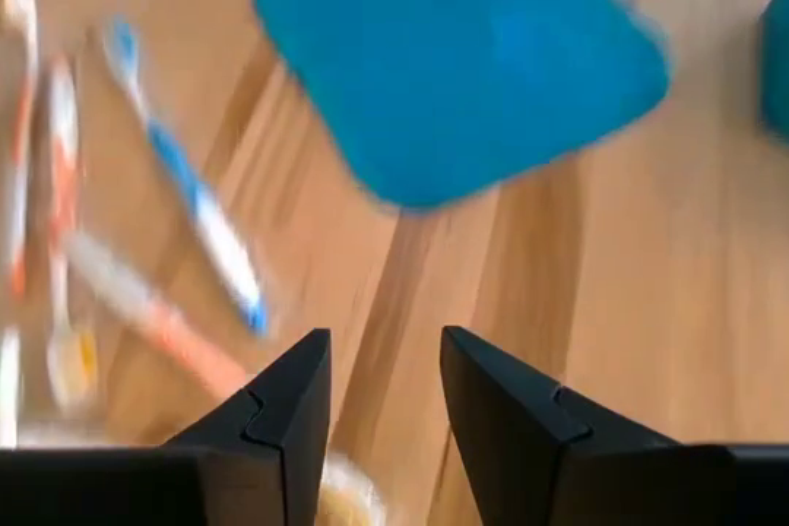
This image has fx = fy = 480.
How far apart are the jaw tips and the toothbrush at <219, 240> (millimetres)? No need to be exact. Number only. Answer: 126
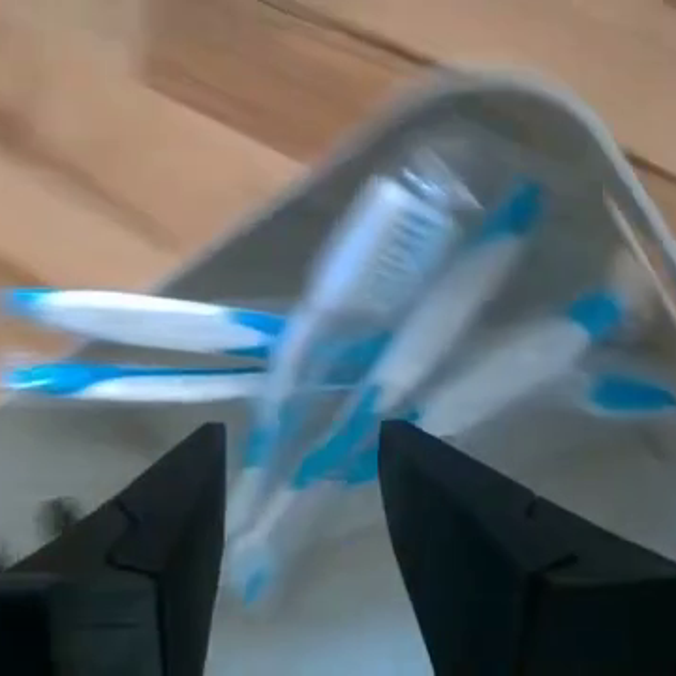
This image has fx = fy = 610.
How far apart are the jaw tips and the toothbrush at <139, 320> (millimetres)? No need to be exact. Number only. Answer: 71
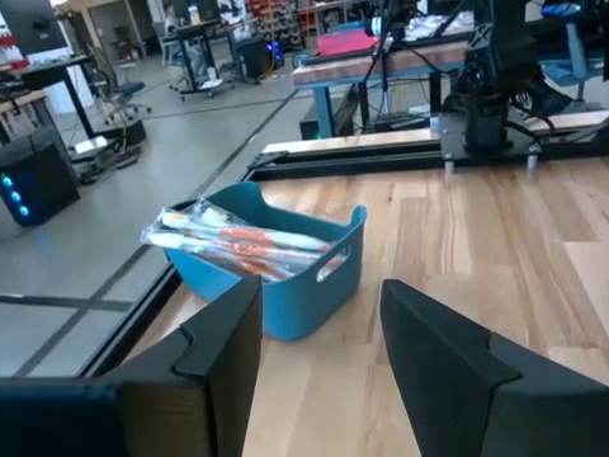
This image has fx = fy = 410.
How far apart are the jaw tips and the teal bin at <303, 298> (millimetres)? No need to be exact. Number only. Answer: 235
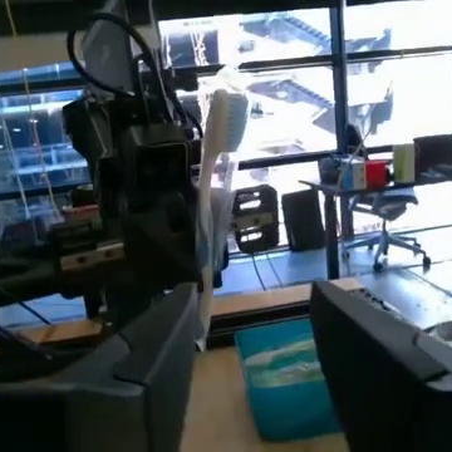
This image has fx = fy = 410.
How far apart are the jaw tips and the toothbrush at <226, 126> (millimetres)? No need to be exact. Number only. Answer: 104
